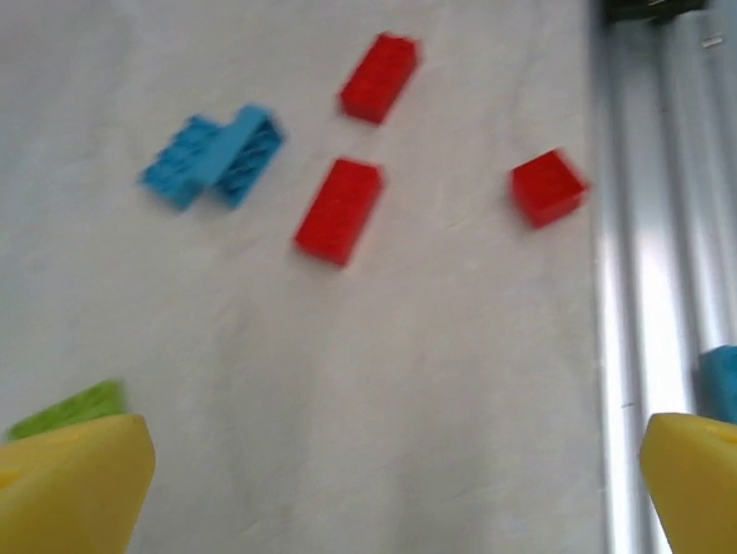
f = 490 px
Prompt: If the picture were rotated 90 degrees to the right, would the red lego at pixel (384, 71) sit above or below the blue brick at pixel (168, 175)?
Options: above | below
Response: below

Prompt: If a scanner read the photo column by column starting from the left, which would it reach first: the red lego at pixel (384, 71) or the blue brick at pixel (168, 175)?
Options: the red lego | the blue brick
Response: the blue brick

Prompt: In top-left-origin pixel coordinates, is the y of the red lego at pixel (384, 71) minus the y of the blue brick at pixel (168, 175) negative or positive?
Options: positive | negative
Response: negative

